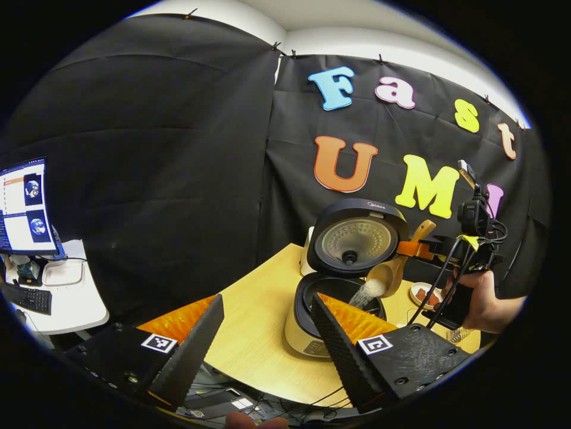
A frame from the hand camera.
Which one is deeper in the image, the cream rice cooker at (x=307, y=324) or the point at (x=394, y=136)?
The point at (x=394, y=136) lies farther out.
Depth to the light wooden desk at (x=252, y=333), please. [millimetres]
I'd estimate 367 millimetres.
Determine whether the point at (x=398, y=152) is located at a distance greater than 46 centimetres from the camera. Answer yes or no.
yes
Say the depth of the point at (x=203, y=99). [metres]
Roughly 0.589 metres from the viewpoint.
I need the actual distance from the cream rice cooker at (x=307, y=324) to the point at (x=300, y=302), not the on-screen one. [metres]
0.062 metres or so.
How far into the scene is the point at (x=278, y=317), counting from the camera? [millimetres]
The depth is 441 millimetres.
